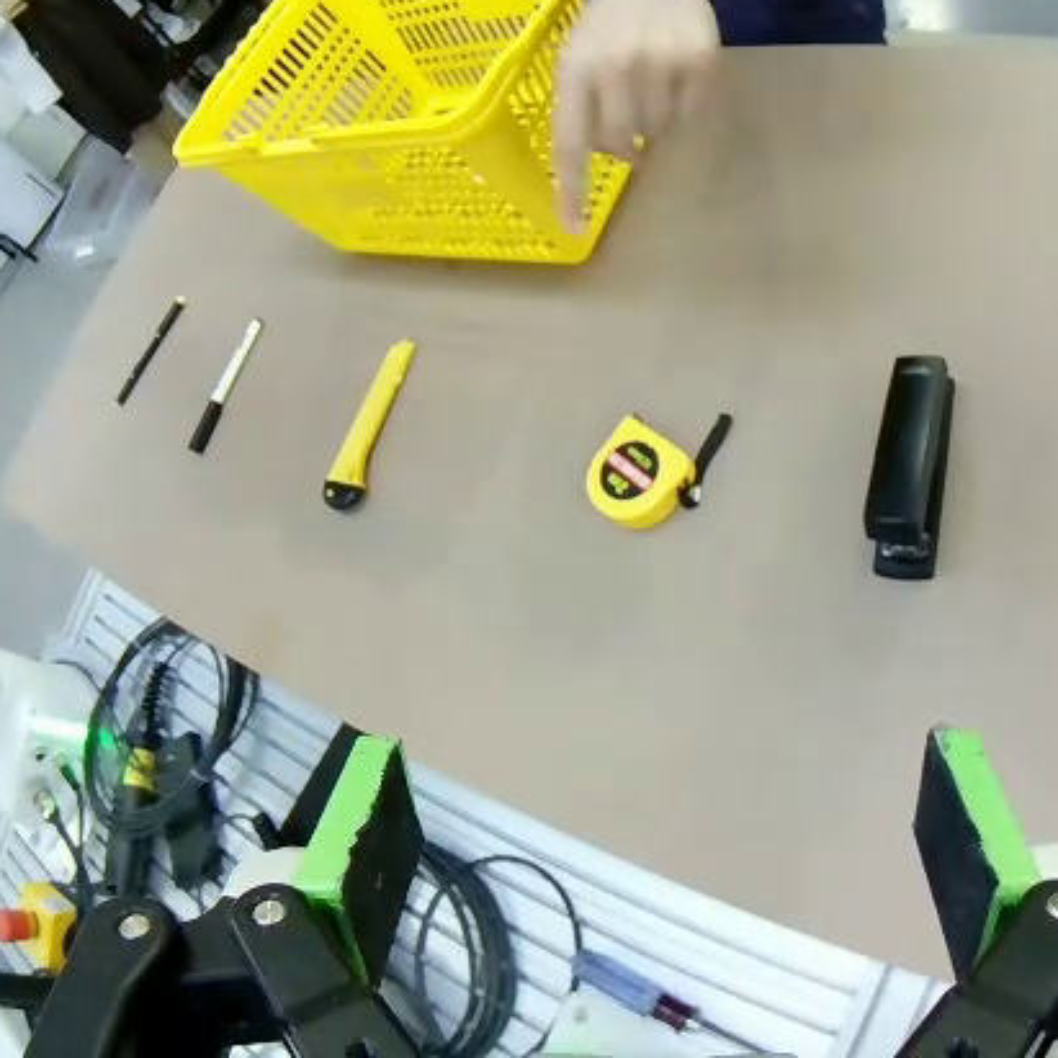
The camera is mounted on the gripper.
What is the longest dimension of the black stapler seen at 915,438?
It's about 4 inches long.

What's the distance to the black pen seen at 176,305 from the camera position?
It's about 35 inches away.

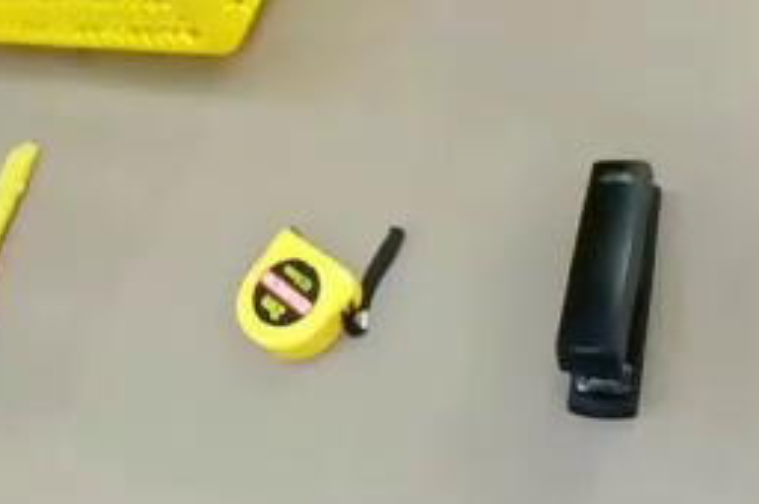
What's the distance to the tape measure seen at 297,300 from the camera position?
It's about 19 inches away.

